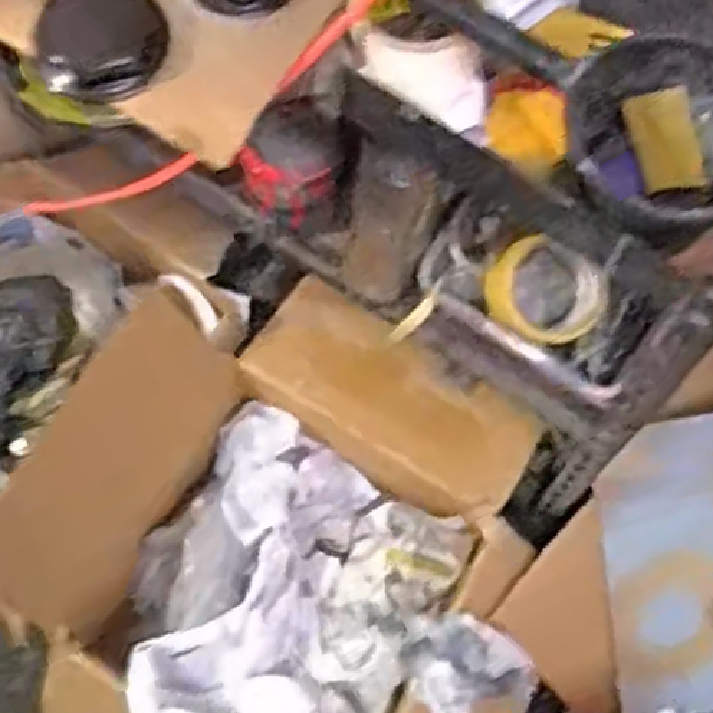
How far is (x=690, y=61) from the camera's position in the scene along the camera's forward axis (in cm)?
67.4

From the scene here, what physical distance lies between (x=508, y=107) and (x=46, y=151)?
2.208 ft

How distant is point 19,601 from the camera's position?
3.623 ft

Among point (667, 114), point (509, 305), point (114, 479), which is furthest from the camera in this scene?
point (114, 479)

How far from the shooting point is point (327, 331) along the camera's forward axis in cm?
118.6

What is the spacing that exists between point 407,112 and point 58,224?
671mm

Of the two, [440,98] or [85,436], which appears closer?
[440,98]

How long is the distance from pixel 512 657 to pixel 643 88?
654 millimetres

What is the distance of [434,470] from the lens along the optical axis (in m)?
1.168

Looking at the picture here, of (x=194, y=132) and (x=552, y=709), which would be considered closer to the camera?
(x=194, y=132)

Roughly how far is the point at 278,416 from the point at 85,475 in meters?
0.233

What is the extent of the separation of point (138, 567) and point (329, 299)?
0.369m

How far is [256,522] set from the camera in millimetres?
1199

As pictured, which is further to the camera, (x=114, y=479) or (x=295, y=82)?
(x=114, y=479)

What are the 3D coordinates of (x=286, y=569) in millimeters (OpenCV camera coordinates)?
(-80, 244, 1225)

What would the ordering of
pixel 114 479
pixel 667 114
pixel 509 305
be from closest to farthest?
1. pixel 667 114
2. pixel 509 305
3. pixel 114 479

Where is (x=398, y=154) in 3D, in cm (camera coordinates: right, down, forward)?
(3.4, -16.1, 81.8)

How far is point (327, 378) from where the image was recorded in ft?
3.919

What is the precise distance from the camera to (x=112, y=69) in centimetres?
69.6

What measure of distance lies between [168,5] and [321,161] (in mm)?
248

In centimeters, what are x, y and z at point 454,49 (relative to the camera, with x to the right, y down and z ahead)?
(6.9, -21.5, 71.6)

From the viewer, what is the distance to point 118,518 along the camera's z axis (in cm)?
113.6

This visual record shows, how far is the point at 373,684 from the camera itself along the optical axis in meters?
1.192
